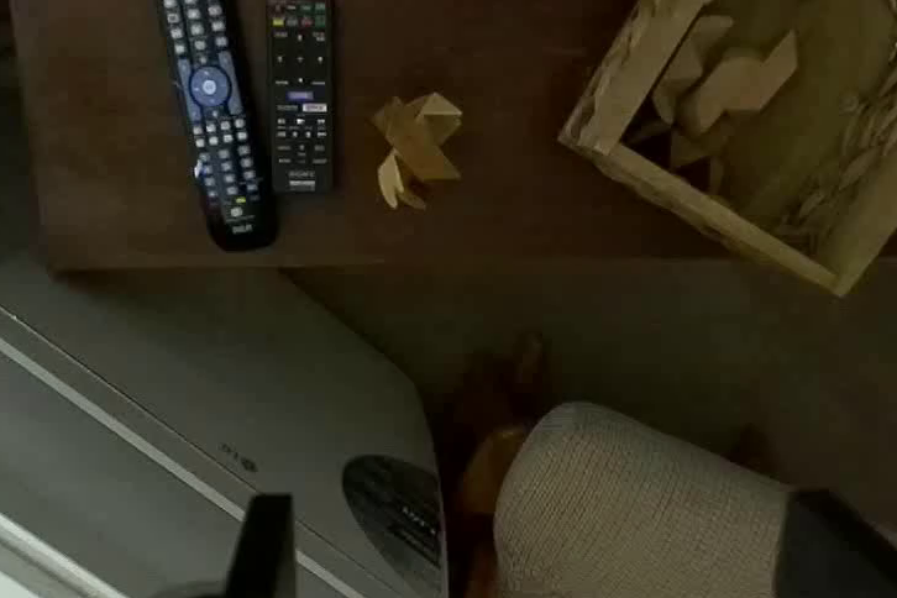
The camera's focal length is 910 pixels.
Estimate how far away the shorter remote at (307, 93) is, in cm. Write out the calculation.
Real size ≈ 4.4 cm
Edges: (270, 94), (333, 93)
Size in the image = √((333 − 270)² + (94 − 93)²) = 63 px
Distance from the camera = focal length × real size ÷ size in the image = 910 × 4.4 ÷ 63 = 63.6 cm
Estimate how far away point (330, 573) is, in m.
0.676
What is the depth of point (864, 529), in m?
0.140
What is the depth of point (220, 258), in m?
0.688
